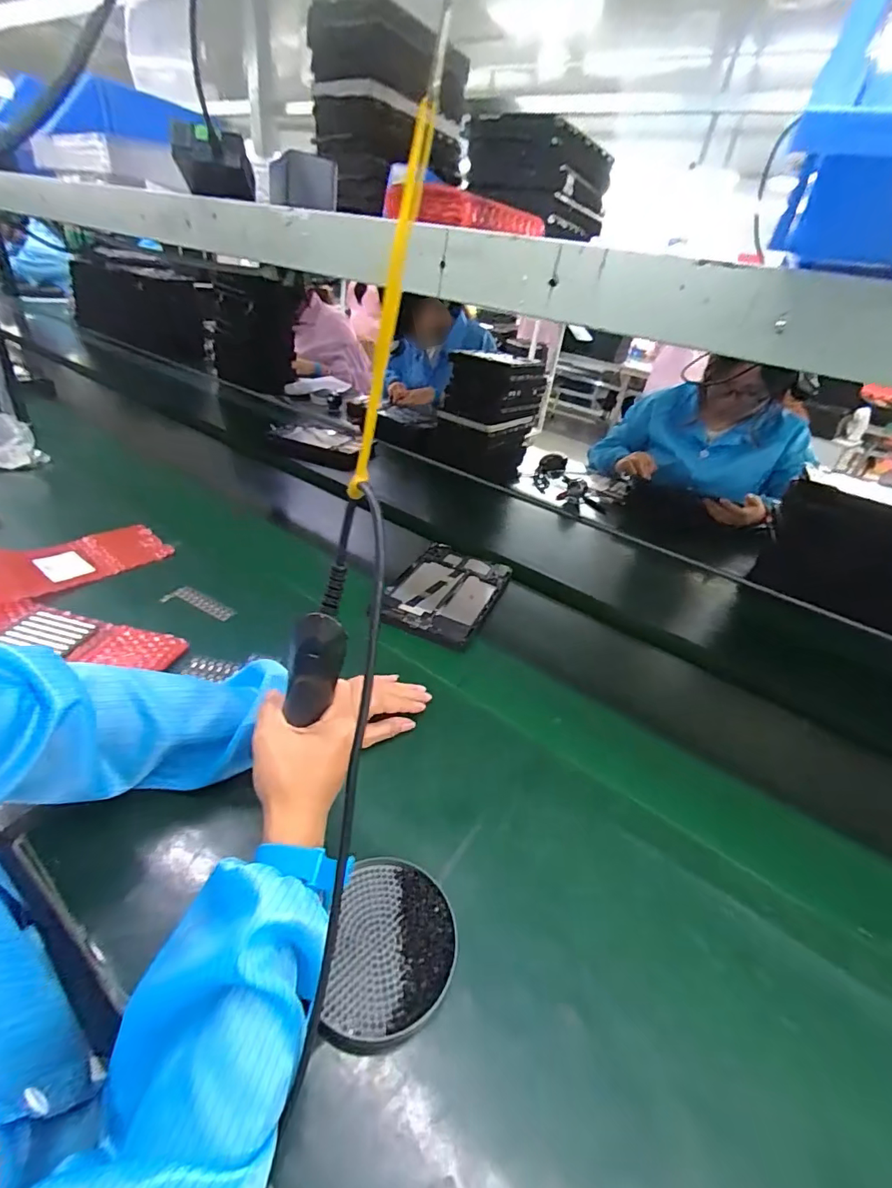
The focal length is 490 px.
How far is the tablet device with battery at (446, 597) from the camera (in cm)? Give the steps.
Endpoints: (399, 577), (490, 612)
Real size ~ 15.3 cm
Size in the image = sqrt((490 - 399)**2 + (612 - 577)**2) = 97 px
Distance = focal length * real size / size in the image = 490 * 15.3 / 97 = 77.3 cm
